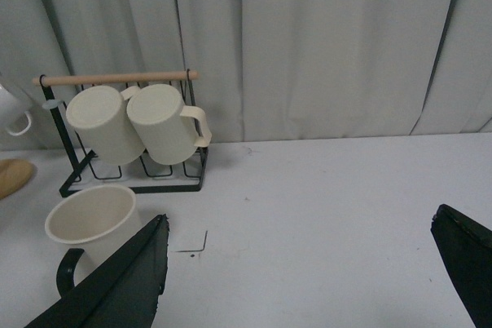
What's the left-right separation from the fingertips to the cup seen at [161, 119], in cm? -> 13.6 cm to the left.
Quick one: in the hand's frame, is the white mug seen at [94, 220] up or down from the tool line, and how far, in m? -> 0.215 m down.
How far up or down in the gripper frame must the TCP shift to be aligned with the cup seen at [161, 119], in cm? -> 11.2 cm down.
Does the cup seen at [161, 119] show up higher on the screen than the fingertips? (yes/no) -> Yes.
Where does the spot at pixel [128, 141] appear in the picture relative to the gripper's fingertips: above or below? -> Above.
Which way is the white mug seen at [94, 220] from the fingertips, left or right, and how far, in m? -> 0.216 m to the left.
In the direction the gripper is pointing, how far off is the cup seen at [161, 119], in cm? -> 29.9 cm.
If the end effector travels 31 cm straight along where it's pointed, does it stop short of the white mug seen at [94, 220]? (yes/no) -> No.
